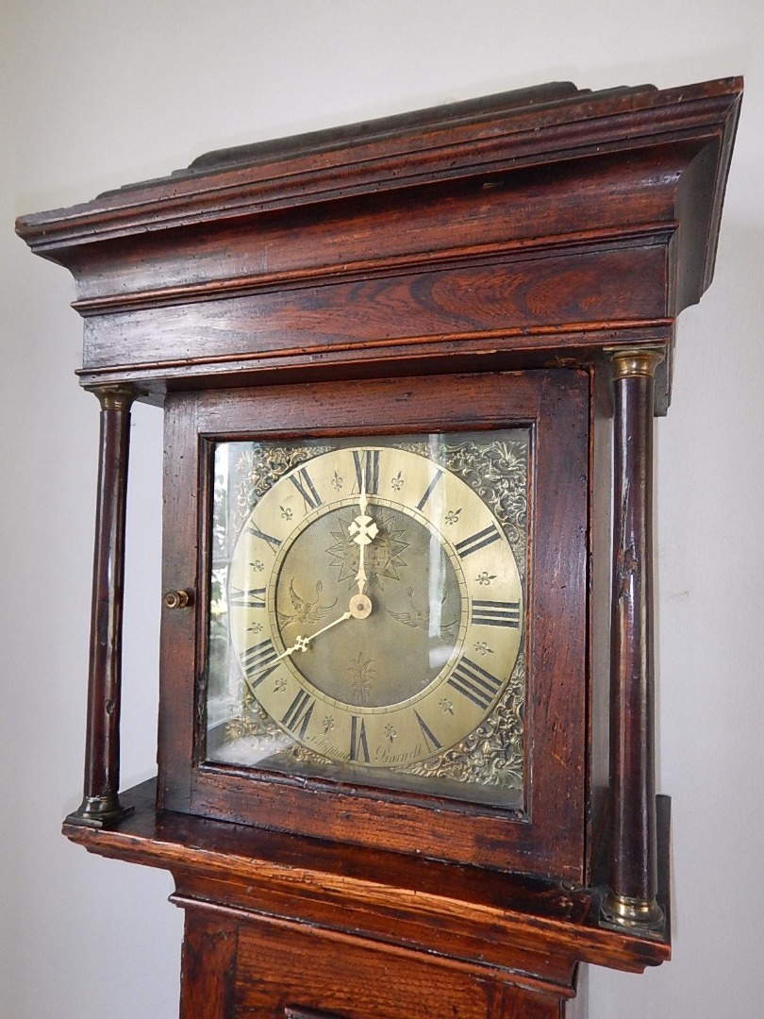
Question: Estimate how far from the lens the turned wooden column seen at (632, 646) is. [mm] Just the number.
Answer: 676

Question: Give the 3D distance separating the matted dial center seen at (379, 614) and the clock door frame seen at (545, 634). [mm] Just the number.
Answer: 126

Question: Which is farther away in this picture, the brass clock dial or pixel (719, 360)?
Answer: pixel (719, 360)

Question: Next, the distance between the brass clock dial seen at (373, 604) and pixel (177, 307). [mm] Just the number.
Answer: 268

